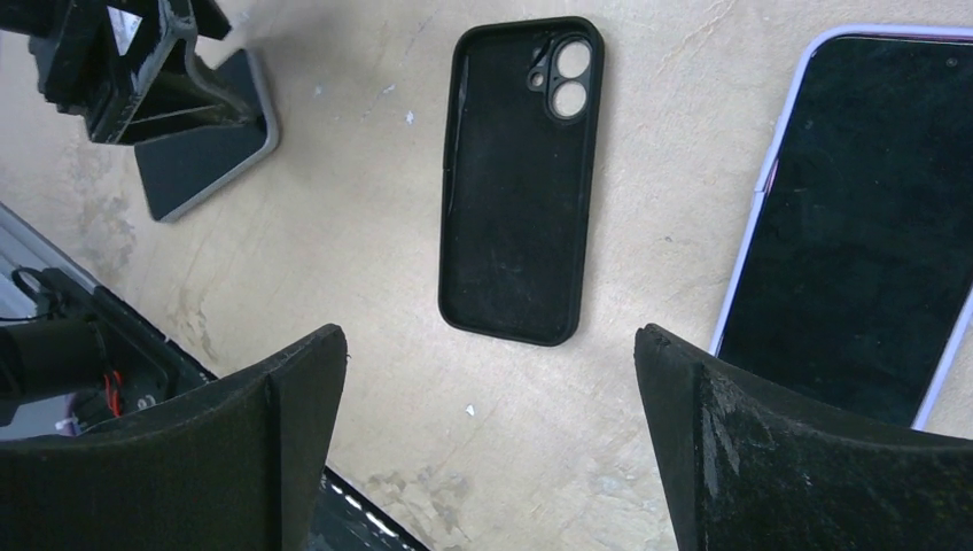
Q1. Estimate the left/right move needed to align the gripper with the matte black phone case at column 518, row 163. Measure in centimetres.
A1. right by 1.3 cm

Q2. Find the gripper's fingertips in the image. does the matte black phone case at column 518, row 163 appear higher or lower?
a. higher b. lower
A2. a.

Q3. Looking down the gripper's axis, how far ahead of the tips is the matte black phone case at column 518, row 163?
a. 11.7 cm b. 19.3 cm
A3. a.

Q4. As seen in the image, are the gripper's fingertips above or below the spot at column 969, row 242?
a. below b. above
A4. a.

